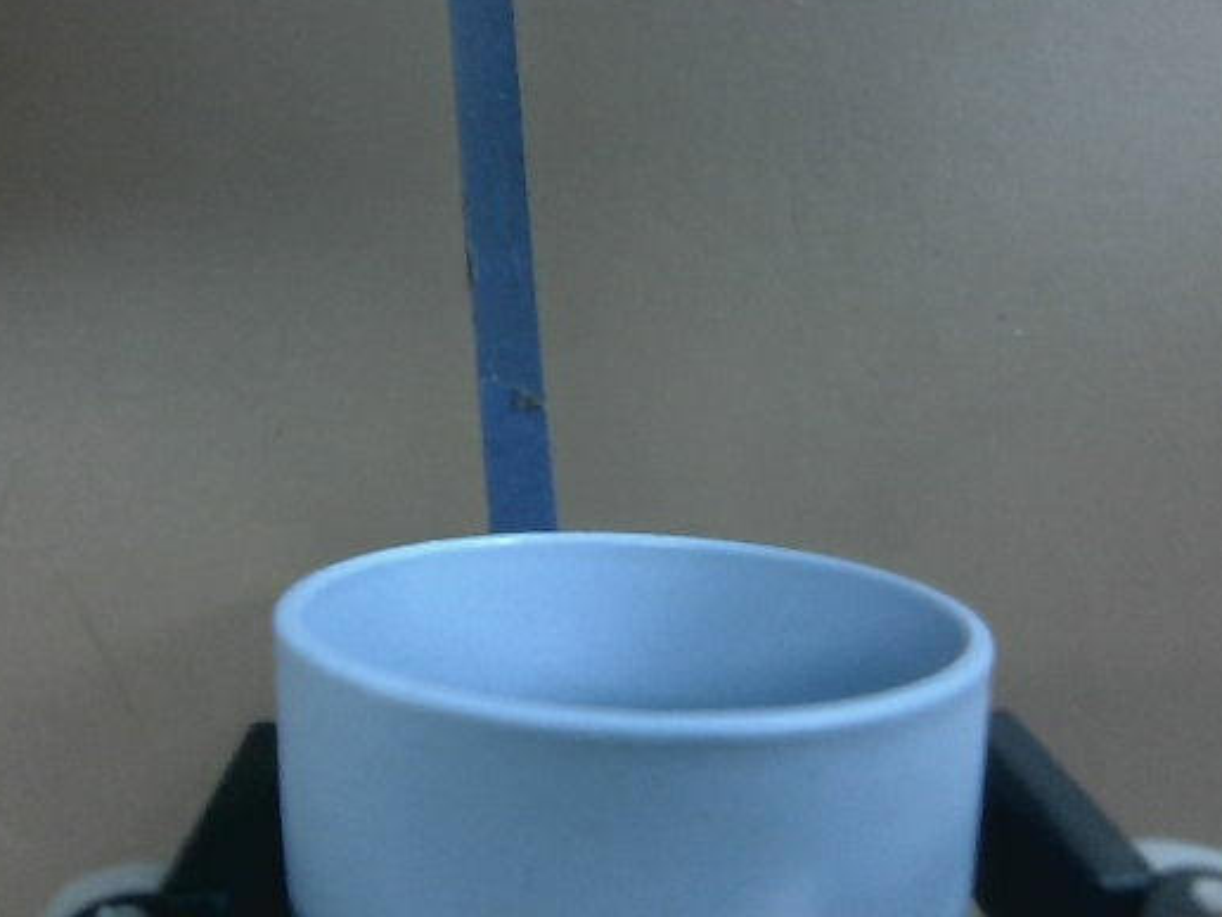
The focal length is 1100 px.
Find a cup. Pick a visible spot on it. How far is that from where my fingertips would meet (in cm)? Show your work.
Where the fingertips would meet: pixel (624, 748), depth ≈ 16.0 cm
Cup: pixel (621, 778), depth ≈ 9.7 cm
Ahead = object depth - fingertip depth = 9.7 - 16.0 = -6.3 cm
Right of the fingertips ≈ -0.5 cm
Down from the fingertips ≈ -2.0 cm
Distance = sqrt(ahead^2 + right^2 + down^2) = sqrt((-6.3)^2 + (-0.5)^2 + (-2.0)^2) = 6.6 cm
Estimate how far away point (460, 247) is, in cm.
16.8
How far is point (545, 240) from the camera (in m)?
0.169
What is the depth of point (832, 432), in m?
0.174
